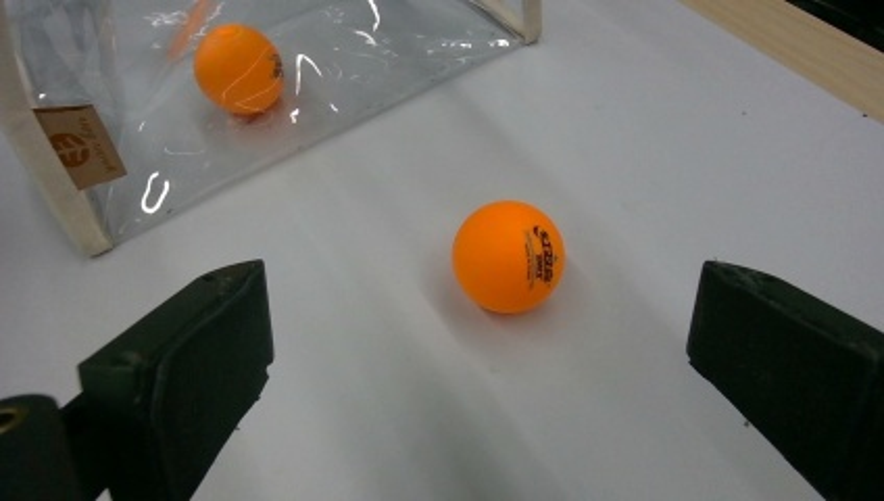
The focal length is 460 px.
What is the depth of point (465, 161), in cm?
21.4
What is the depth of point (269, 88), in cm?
21.4
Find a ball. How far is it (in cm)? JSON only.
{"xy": [509, 257], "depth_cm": 14.6}
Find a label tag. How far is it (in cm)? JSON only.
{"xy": [80, 151], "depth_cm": 17.0}
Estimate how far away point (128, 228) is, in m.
0.194
